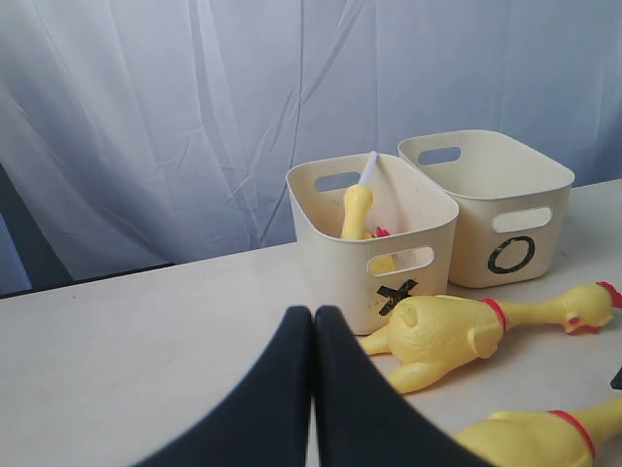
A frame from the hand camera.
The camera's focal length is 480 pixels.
Camera distance of the spot at x=581, y=442?
390 millimetres
Camera distance of the spot at x=80, y=262?
1016 millimetres
Camera distance of the spot at x=296, y=232?
667 millimetres
Camera distance of the spot at x=59, y=53?
731 millimetres
Camera distance of the spot at x=466, y=71?
875 millimetres
Camera distance of the spot at x=366, y=61?
818 millimetres
From this vantage point, how far off is the spot at x=62, y=244?
980 millimetres
How far does the spot at x=366, y=61 sit from the spot at x=296, y=232?
341 millimetres
